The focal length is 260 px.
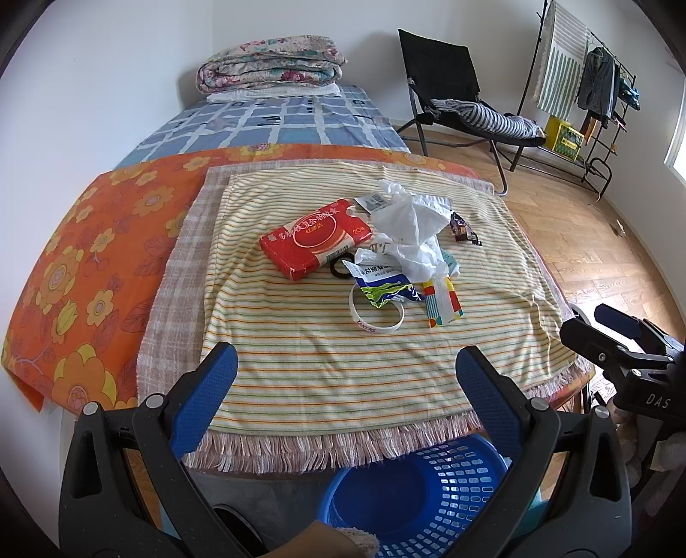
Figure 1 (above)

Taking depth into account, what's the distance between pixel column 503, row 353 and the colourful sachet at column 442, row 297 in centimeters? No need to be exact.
11
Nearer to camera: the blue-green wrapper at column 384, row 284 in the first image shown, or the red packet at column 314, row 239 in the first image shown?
blue-green wrapper
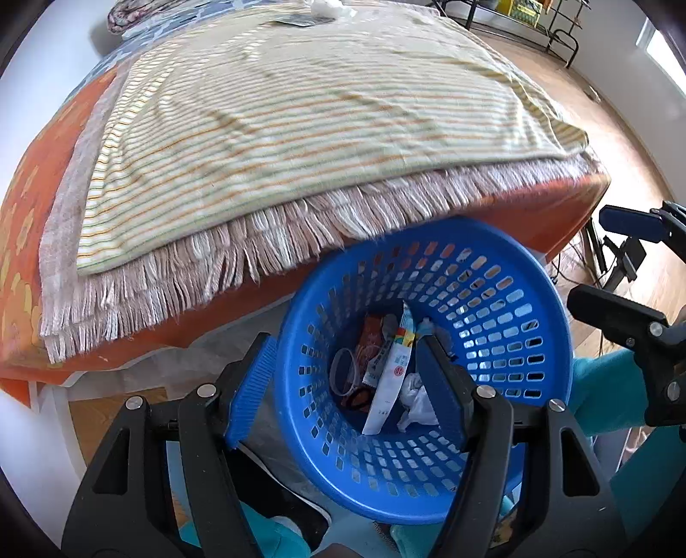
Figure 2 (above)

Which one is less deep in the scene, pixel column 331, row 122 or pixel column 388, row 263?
pixel column 331, row 122
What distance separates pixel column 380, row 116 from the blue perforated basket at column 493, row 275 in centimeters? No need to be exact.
18
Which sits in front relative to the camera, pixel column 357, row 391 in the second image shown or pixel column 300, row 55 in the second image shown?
pixel column 300, row 55 in the second image shown
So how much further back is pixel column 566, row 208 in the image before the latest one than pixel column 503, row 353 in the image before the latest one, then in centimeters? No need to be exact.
103
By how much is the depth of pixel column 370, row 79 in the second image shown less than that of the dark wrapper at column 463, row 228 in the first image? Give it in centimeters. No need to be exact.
20
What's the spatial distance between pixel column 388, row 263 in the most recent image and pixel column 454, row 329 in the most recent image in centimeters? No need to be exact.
18
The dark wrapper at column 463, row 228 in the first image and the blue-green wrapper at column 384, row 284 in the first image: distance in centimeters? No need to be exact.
19
